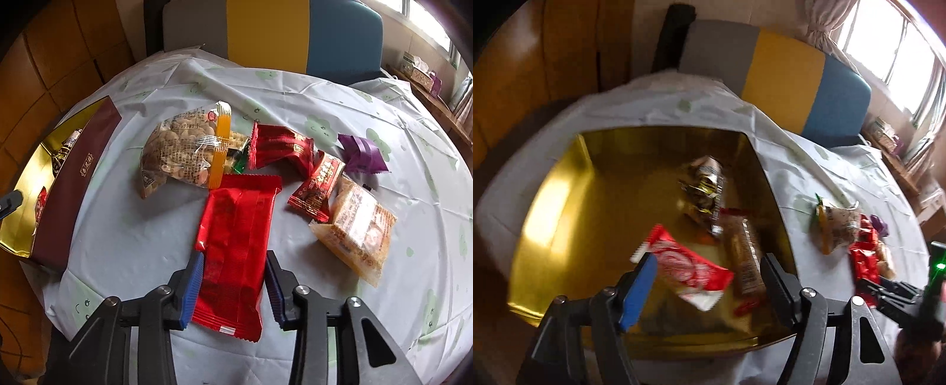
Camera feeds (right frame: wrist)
The estimated distance from the point at (739, 259) to the gold box at (561, 207) is 0.243 metres.
The estimated distance from the point at (727, 177) to the point at (655, 247) is 0.159 metres.
The estimated distance from the point at (803, 301) to the point at (740, 343) is 0.110 metres.
The estimated distance from the point at (821, 79) to the point at (663, 226) is 1.028 metres.
